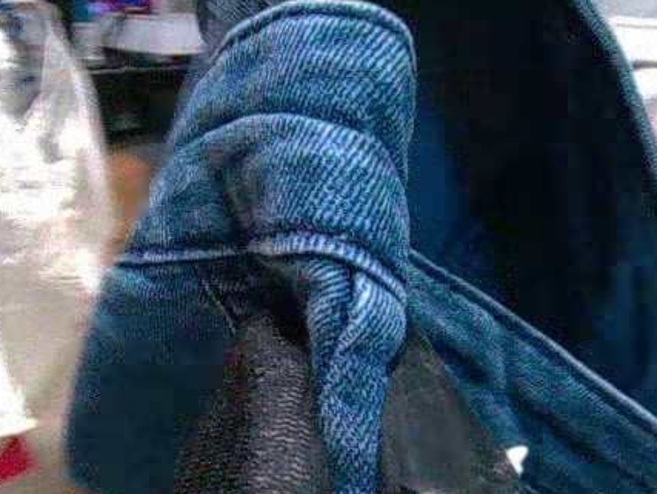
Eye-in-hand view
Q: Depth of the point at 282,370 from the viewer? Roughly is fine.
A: 6 centimeters, roughly.
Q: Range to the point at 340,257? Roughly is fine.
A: I'd estimate 7 centimeters.
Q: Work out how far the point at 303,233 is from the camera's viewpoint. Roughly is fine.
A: Around 7 centimeters.
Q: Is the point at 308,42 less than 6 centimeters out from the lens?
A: no
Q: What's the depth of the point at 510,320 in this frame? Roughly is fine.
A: It's 11 centimeters away.
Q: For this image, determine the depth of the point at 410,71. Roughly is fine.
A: 8 centimeters from the camera.
